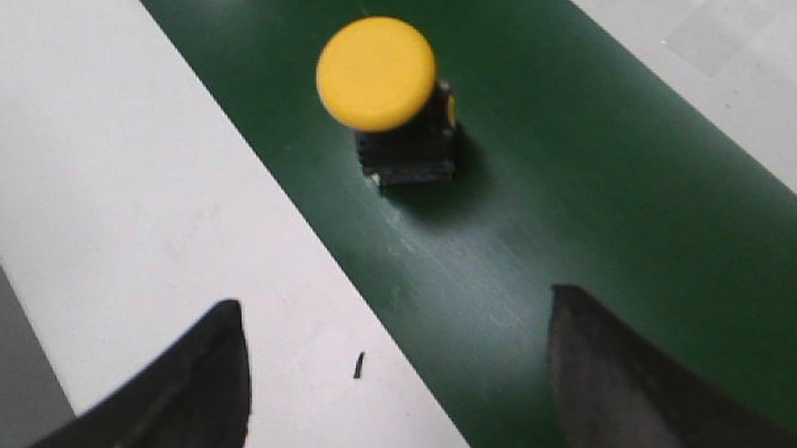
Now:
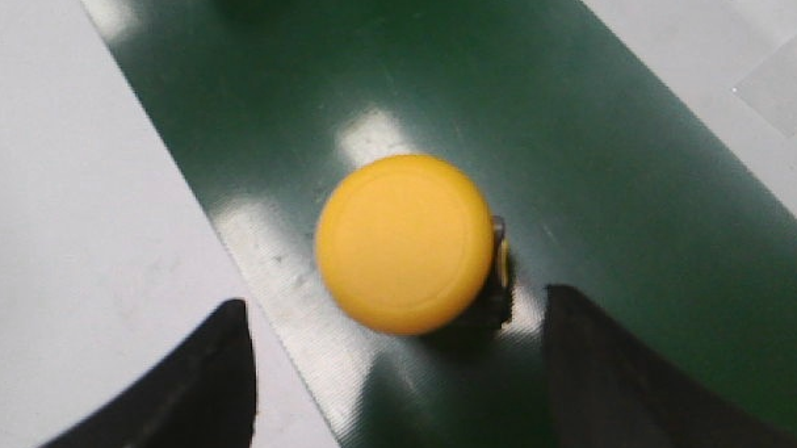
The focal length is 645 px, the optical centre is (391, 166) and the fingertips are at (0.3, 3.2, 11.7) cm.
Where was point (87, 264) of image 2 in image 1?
[139, 216]
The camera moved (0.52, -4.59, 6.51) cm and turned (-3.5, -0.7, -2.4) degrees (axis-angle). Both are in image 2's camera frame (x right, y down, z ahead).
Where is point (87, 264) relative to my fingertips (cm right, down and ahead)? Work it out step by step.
Same point in image 1: (139, 216)
Lens distortion: small
With the camera's turn undone = (139, 216) rotated by (3.5, 0.7, 2.4) degrees = (148, 166)
Parallax in y = 166 - 264 = -98 px
Pixels from centre = 166 - 166 = 0 px
Depth = (focal length * move down - pixels from centre * move ahead) / parallax = (645 * (-4.59) - 0 * 6.51) / (-98) = (-2960.55 - 0) / (-98) = -2960.55 / (-98) = 30.2 cm
Right of the camera = (x - centre x) * depth / focal length = (87 - 391) * 30.2 / 645 = -14.2 cm
Down from the camera = (y - centre y) * depth / focal length = (264 - 166) * 30.2 / 645 = 4.6 cm
Offset = (right, down, depth) - fingertips = (-14.2, 4.6, 30.2) - (0.3, 3.2, 11.7) = (-14.5, 1.4, 18.5) cm
Is that point where the fingertips would close? no
